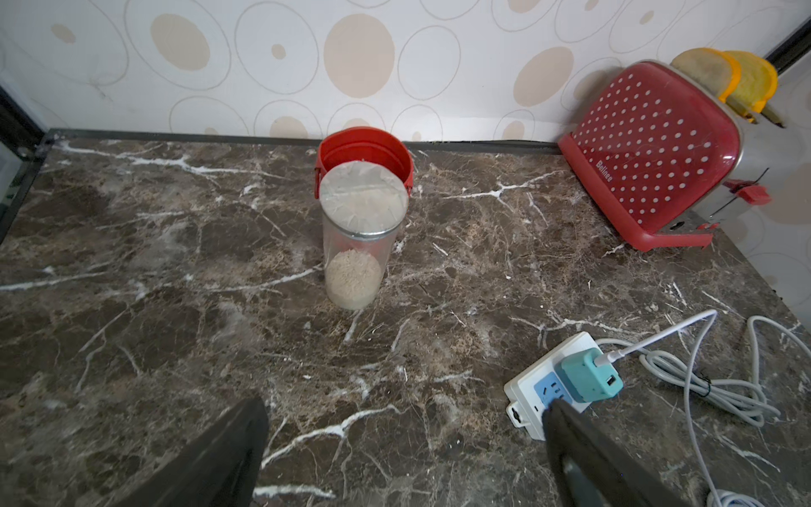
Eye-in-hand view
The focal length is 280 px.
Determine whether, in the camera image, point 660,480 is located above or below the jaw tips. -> Below
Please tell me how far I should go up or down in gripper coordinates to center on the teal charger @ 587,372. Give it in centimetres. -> down: 13.8
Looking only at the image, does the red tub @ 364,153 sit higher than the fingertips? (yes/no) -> Yes
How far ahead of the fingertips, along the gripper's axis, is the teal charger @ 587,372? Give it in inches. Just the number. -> 5.4
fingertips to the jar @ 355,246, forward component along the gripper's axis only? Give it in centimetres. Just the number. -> 14.1
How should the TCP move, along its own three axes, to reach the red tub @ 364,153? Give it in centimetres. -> left: 4.3, up: 3.6, forward: 28.3
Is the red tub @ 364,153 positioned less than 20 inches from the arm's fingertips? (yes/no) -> Yes
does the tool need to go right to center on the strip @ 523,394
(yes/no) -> Yes
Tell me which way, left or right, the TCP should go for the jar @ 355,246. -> left
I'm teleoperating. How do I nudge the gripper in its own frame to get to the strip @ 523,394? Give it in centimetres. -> right: 12.7, down: 17.1, forward: 14.0
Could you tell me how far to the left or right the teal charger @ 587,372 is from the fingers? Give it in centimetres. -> right: 18.4
